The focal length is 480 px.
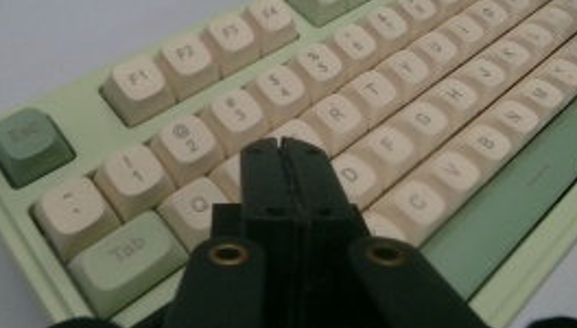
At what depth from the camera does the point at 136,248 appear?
0.393ft

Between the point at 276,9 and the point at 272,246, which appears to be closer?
the point at 272,246

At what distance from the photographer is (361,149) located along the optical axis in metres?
0.155

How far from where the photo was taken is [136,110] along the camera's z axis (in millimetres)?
143

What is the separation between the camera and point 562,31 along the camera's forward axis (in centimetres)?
21.0

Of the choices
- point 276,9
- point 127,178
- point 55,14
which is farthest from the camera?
point 55,14

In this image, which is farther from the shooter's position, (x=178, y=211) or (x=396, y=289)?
(x=178, y=211)

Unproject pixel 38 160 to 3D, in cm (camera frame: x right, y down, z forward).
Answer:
(-7.0, -0.1, 12.6)

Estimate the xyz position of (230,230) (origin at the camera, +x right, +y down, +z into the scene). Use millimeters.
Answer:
(-10, 11, 82)

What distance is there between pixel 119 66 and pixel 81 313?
2.94 inches

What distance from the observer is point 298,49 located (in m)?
0.178

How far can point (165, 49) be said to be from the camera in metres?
0.152

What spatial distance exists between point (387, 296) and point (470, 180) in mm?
102

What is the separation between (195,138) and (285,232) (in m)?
0.072

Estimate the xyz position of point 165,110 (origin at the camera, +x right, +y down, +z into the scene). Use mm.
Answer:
(-40, -18, 151)

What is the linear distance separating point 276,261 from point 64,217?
0.070m

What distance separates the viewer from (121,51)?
0.664 ft

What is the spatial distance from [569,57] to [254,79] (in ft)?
0.432

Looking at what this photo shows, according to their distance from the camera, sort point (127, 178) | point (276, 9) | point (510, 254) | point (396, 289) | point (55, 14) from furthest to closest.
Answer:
point (55, 14) > point (276, 9) > point (510, 254) > point (127, 178) > point (396, 289)

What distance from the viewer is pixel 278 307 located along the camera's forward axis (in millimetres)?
77

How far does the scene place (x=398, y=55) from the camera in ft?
0.593

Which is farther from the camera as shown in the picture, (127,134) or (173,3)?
(173,3)

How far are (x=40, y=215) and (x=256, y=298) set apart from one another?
0.085m
